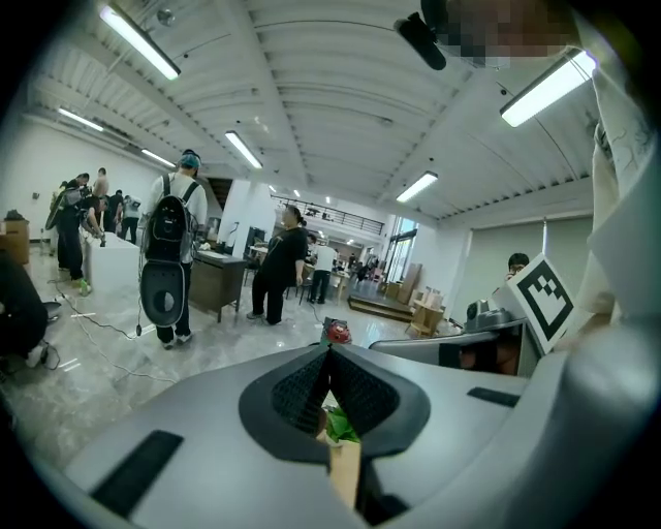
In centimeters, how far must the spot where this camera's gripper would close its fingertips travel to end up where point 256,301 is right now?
218.9

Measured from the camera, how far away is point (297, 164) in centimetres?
295.6

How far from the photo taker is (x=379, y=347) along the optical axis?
0.124 meters

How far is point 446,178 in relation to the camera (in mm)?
2144

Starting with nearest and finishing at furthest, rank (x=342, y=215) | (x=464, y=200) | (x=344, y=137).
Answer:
1. (x=344, y=137)
2. (x=464, y=200)
3. (x=342, y=215)

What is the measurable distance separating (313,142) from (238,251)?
11.591 feet

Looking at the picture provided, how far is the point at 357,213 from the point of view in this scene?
522.7 centimetres

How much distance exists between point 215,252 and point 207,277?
466 millimetres

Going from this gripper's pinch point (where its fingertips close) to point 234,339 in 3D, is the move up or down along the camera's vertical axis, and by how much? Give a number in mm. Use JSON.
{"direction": "down", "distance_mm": 748}

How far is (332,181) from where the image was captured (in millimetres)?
3656

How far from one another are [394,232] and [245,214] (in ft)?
15.978

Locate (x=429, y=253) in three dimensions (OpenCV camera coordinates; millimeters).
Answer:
(2923, -382, 4156)

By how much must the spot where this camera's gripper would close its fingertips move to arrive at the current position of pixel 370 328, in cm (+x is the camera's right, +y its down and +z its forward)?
(75.8, 112.0, 270.5)

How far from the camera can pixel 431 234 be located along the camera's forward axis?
424.2 centimetres

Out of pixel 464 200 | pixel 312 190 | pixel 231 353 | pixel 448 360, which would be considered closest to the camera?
pixel 448 360

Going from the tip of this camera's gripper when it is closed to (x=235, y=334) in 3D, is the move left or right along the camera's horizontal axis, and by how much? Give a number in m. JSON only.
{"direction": "left", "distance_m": 1.090}

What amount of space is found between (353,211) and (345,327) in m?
4.483

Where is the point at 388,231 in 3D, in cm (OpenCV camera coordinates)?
(206.1, -121.6, 521.4)

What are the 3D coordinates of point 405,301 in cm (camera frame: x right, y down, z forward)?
(225.6, 103.9, 436.0)

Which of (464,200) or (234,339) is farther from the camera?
(464,200)

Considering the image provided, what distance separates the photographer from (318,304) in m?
3.393

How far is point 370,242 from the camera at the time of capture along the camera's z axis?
5370mm

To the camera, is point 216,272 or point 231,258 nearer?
point 216,272

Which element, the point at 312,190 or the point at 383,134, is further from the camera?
the point at 312,190

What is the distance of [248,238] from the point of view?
4459 millimetres

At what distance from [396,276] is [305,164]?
14.353ft

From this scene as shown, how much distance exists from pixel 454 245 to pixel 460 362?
4316 millimetres
